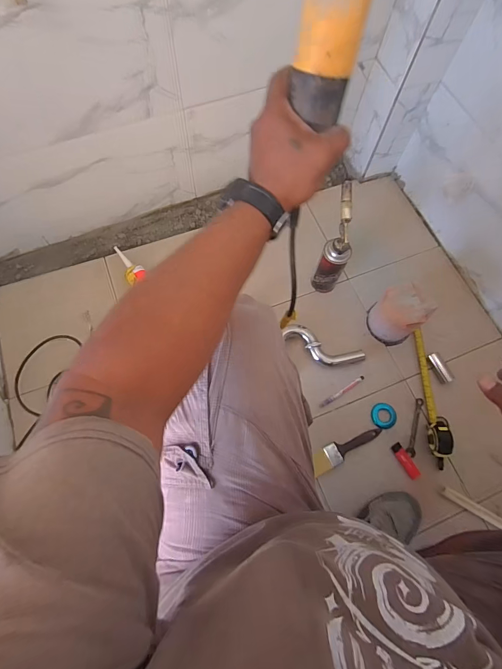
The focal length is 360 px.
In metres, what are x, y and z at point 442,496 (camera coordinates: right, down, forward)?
(0.424, 0.358, 0.821)

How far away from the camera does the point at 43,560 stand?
161 millimetres

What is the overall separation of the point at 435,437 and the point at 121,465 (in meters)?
0.810

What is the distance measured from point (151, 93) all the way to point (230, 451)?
0.724 m

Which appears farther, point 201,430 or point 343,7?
point 201,430

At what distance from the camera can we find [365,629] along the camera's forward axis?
0.274m

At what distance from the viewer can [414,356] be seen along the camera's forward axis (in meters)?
0.933

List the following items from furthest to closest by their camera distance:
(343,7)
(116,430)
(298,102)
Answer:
(298,102)
(343,7)
(116,430)

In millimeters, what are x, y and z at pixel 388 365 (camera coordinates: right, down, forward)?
(347, 77, 925)

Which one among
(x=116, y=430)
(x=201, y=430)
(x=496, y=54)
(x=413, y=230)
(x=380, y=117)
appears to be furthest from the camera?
(x=413, y=230)

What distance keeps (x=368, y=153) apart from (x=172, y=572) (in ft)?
3.643

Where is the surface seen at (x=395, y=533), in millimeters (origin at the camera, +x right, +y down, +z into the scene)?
(293, 402, 755)

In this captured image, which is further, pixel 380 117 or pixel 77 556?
pixel 380 117

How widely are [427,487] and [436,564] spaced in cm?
34.0

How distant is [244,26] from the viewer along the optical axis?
69.9 centimetres

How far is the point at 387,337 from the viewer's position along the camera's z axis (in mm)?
945

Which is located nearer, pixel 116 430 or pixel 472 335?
pixel 116 430

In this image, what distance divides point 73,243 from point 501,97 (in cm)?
109.3

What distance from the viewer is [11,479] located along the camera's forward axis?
7.84 inches

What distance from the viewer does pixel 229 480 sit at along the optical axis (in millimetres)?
405

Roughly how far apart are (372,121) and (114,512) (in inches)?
43.69

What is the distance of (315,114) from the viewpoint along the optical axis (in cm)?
33.1

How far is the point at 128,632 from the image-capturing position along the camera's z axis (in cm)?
16.7
